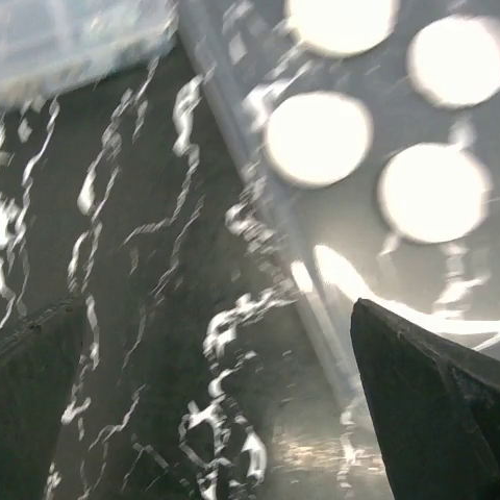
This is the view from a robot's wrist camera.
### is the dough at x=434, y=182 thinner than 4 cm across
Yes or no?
no

